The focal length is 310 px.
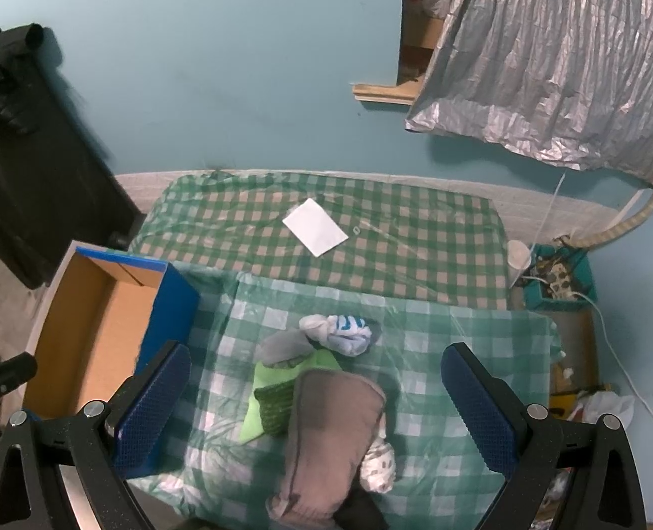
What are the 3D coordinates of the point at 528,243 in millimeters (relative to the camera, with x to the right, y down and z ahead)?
(860, -86, 1111)

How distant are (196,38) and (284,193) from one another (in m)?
0.56

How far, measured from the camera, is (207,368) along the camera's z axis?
0.41 m

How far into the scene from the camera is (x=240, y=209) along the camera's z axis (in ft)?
3.27

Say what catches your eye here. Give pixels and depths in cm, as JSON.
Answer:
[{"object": "grey sock", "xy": [286, 347], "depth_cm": 39.1}, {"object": "green checked tablecloth", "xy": [453, 335], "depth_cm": 42.0}, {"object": "lime-green cloth", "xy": [264, 373], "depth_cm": 40.7}]

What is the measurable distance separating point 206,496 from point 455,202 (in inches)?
38.82

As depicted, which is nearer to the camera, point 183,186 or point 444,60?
point 444,60

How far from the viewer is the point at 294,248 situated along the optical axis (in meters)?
0.90

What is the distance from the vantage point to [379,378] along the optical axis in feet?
1.31

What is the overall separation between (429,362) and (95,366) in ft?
1.81

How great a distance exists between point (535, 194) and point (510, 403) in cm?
109.1

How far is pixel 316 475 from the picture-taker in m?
0.29

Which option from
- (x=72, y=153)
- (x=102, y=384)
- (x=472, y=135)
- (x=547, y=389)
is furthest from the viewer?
(x=72, y=153)

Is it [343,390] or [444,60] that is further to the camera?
[444,60]

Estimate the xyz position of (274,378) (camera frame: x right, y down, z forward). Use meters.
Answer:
(-0.070, 0.157, 0.402)

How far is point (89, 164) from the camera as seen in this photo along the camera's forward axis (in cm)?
90.2

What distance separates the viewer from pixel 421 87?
1.849ft

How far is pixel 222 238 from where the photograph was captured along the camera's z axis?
3.076 ft
